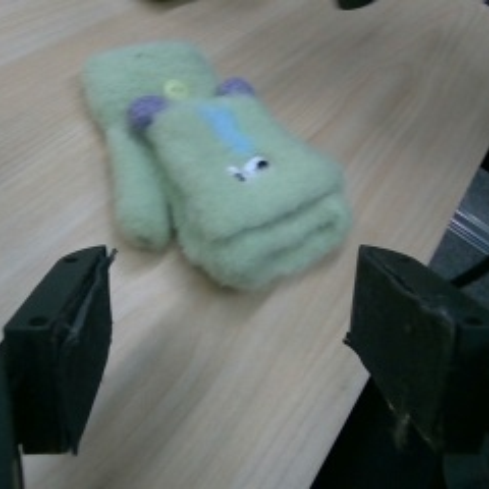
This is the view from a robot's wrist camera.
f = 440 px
Prompt: How long is it, the green plush toy at column 243, row 188, in m?
Response: around 0.115 m

